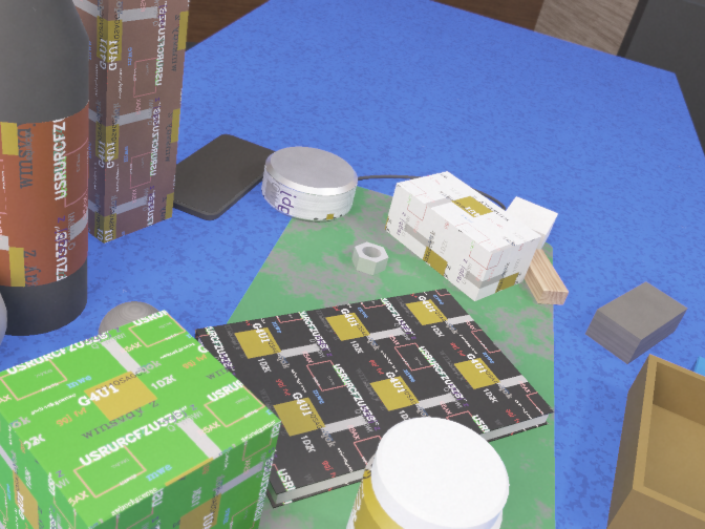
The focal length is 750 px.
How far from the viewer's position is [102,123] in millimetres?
528

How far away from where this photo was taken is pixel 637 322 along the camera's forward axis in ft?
1.95

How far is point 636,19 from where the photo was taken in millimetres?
2165

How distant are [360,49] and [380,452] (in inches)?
33.40

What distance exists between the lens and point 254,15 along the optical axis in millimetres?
1110

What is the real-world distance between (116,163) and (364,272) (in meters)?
0.21

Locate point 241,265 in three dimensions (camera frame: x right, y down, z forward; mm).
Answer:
(-88, 0, 597)

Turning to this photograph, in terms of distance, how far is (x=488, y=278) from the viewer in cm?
61.0

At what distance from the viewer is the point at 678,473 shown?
497 millimetres

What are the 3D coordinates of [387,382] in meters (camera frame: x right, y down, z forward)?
(0.024, 0.079, 0.498)

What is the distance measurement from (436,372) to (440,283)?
0.421 ft

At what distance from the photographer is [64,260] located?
1.550 ft

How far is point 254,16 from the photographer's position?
1.11 metres

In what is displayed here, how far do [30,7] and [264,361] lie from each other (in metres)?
0.24

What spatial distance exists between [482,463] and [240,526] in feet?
0.40

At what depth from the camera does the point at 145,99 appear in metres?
0.54

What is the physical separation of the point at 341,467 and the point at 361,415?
4.5cm

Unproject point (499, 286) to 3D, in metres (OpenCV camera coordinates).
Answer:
(0.126, 0.018, 0.632)
